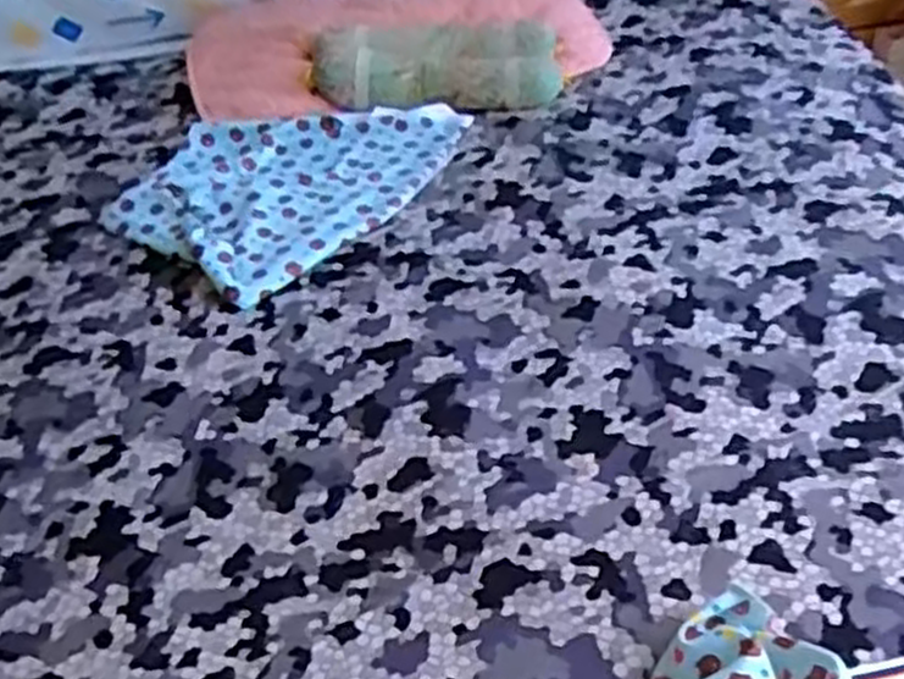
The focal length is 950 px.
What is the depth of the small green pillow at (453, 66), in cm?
148.8
